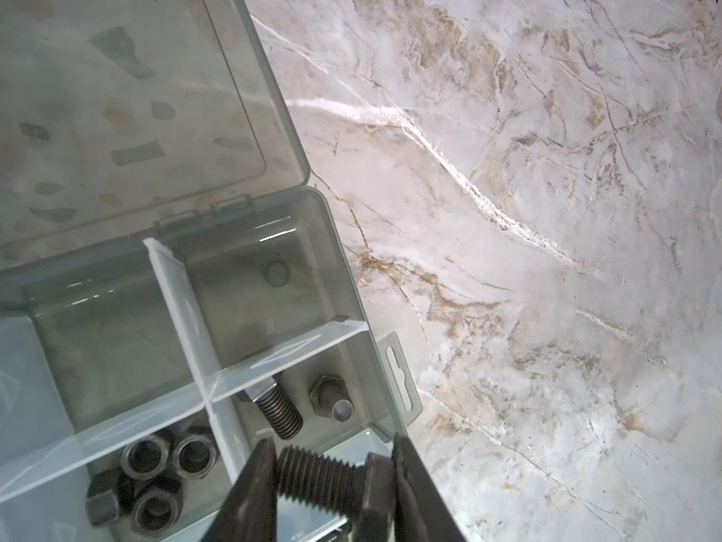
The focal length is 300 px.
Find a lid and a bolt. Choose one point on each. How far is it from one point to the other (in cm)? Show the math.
Lid: pixel (97, 117), depth ≈ 16.5 cm
Bolt: pixel (317, 480), depth ≈ 8.4 cm
Offset in the image plane ≈ 18.4 cm
Depth offset = 16.5 − 8.4 = 8.1 cm
Straight-line distance = √(offset in the image plane² + depth offset²) = √(18.4² + 8.1²) = 20.1 cm
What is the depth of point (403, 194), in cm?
21.0
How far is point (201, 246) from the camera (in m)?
0.172
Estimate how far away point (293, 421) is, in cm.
16.7
